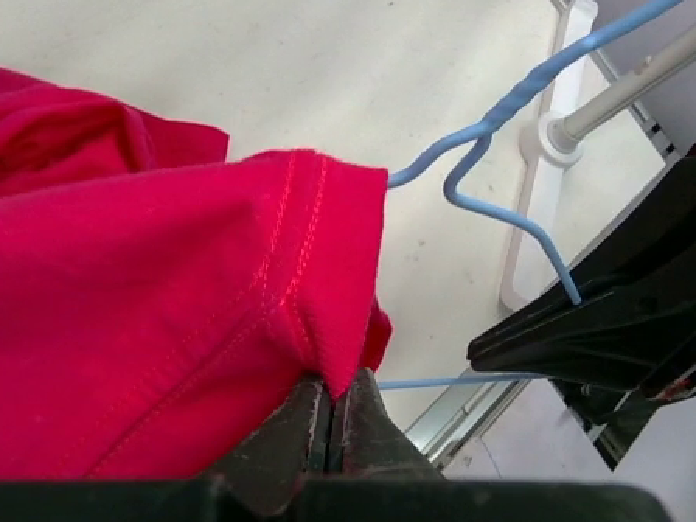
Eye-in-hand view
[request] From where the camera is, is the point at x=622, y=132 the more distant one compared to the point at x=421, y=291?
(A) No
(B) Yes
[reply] B
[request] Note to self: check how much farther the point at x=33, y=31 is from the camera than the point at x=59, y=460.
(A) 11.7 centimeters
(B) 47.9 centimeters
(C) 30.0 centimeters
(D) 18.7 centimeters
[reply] C
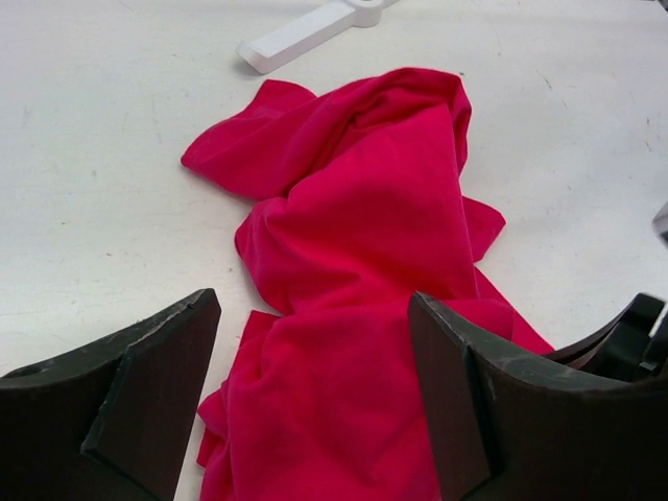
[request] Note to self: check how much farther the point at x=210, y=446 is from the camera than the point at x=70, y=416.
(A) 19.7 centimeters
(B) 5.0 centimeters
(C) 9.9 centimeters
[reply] A
